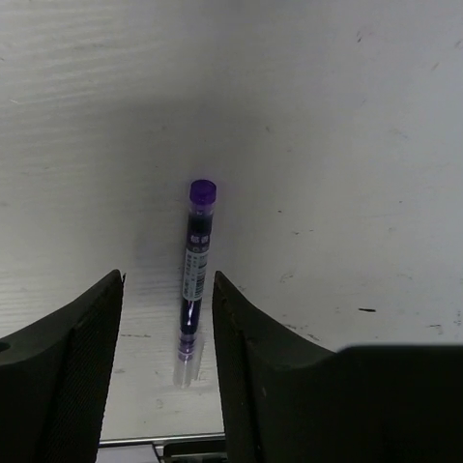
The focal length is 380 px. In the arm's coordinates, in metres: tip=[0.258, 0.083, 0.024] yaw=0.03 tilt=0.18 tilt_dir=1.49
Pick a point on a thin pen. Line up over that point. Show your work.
Thin pen: pixel (196, 253)
Spot straight below the gripper: (167, 250)
Gap right in the image: about 0.012 m
Gap up in the image: about 0.004 m
Image right, in the arm's axes = (cos(yaw), sin(yaw)) = (cos(0.03), sin(0.03)) = (1.000, 0.030)
Image up, in the arm's axes = (-sin(yaw), cos(yaw)) = (-0.030, 1.000)
Move = gap right * image right + gap up * image up = 0.012 * (1.000, 0.030) + 0.004 * (-0.030, 1.000) = (0.012, 0.004) m
Target = tip + move = (0.258, 0.083) + (0.012, 0.004) = (0.270, 0.087) m
Length of the move = sqrt(0.012^2 + 0.004^2) = 0.013 m
Lined up to begin with (within 0.02 m)? 0.013 < 0.02, so yes
